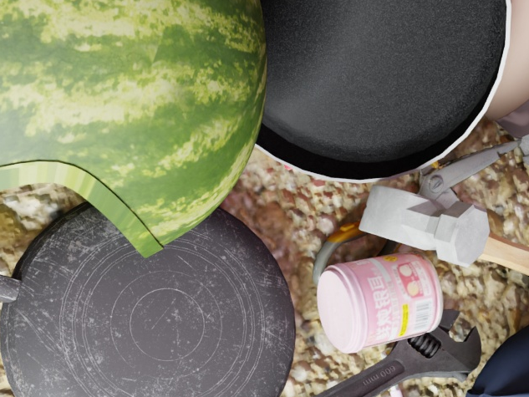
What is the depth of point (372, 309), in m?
0.548
